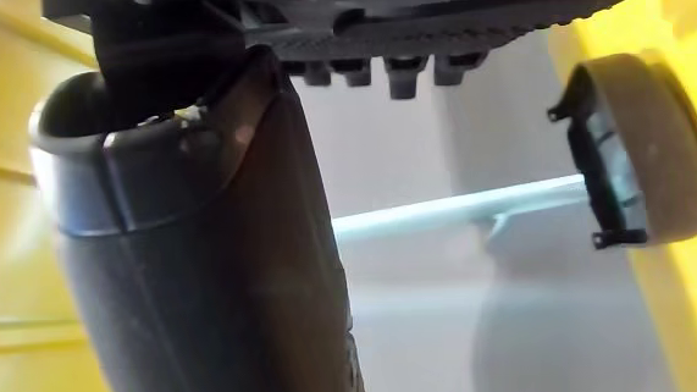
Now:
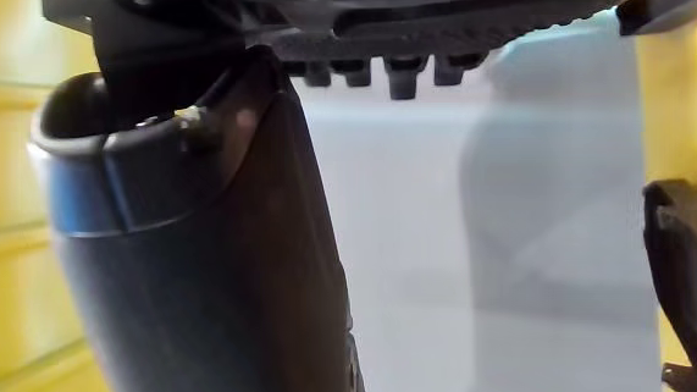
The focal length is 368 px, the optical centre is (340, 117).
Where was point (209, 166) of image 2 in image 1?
on the gripper
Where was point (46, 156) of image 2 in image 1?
on the gripper
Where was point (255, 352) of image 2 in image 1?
on the gripper
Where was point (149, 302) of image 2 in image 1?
on the gripper
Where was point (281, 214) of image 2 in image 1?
on the gripper
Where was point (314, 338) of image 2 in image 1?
on the gripper
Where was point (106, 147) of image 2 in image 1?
on the gripper
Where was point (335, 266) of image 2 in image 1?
on the gripper
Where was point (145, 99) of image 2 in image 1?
on the gripper
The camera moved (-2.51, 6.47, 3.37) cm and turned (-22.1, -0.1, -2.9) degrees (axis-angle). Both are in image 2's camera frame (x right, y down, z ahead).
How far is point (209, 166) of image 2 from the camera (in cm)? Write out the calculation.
Same point in image 1: it moves with the camera, so can't triangulate
Depth ≈ 5.3 cm
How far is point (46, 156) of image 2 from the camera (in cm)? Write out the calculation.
Same point in image 1: it moves with the camera, so can't triangulate
Depth ≈ 4.9 cm
